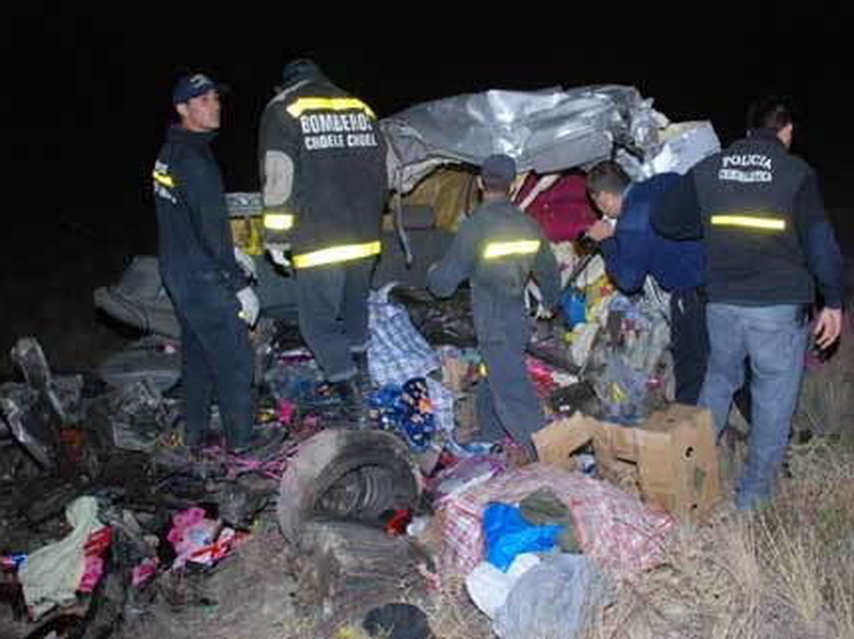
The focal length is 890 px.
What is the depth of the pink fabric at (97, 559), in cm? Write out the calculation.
Edge pixels: (103, 525), (84, 594)
True size ≈ 38.0 cm
Size in the image = sqrt((103 - 84)^2 + (594 - 525)^2) = 72 px
Distance = focal length * true size / size in the image = 890 * 38.0 / 72 = 469.7 cm
